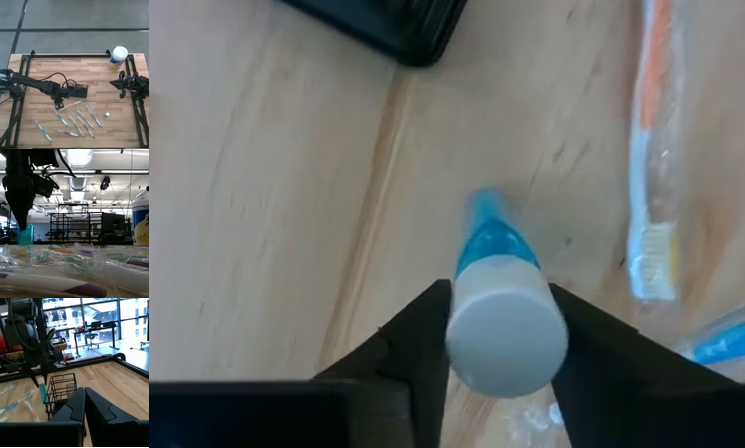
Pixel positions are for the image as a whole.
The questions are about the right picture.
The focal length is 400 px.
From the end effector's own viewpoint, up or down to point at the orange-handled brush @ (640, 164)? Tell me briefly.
Up.

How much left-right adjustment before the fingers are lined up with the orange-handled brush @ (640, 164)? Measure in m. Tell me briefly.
Looks like 0.056 m right.

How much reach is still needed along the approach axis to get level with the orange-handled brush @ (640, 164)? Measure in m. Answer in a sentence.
I'd say 0.050 m.

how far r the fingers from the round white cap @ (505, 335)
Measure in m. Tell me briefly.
Estimated at 0.038 m.

